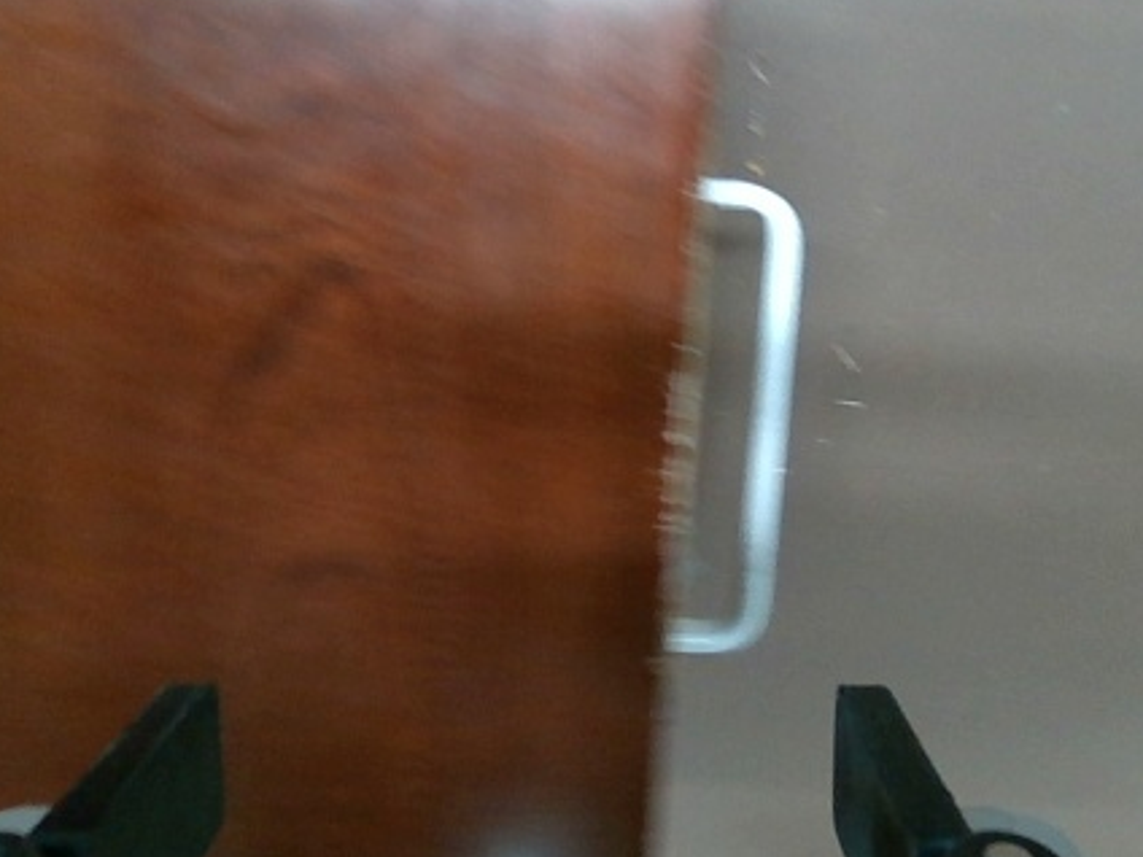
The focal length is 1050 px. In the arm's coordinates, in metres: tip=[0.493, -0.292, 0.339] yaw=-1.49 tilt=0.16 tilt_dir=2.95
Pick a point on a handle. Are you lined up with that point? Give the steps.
Handle: pixel (761, 419)
Where the gripper would land: (576, 424)
Offset right in the image ≈ 0.077 m
Offset up in the image ≈ -0.071 m
Image right, in the arm's axes = (cos(yaw), sin(yaw)) = (cos(-1.49), sin(-1.49)) = (0.081, -0.997)
Image up, in the arm's axes = (-sin(yaw), cos(yaw)) = (0.997, 0.081)
Move = offset right · image right + offset up · image up = 0.077 · (0.081, -0.997) + (-0.071) · (0.997, 0.081) = (-0.065, -0.083) m
Target = tip + move = (0.493, -0.292) + (-0.065, -0.083) = (0.428, -0.375) m
Length of the move = √((-0.065)² + (-0.083)²) = 0.105 m
Lined up (within 0.02 m)? 0.105 ≥ 0.02, so no
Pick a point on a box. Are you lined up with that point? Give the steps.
Box: pixel (238, 362)
Where the gripper would land: (576, 424)
Offset right in the image ≈ -0.096 m
Offset up in the image ≈ 0.019 m
Image right, in the arm's axes = (cos(yaw), sin(yaw)) = (cos(-1.49), sin(-1.49)) = (0.081, -0.997)
Image up, in the arm's axes = (-sin(yaw), cos(yaw)) = (0.997, 0.081)
Move = offset right · image right + offset up · image up = -0.096 · (0.081, -0.997) + 0.019 · (0.997, 0.081) = (0.011, 0.097) m
Target = tip + move = (0.493, -0.292) + (0.011, 0.097) = (0.504, -0.195) m
Length of the move = √(0.011² + 0.097²) = 0.098 m
Lined up (within 0.02 m)? 0.098 ≥ 0.02, so no
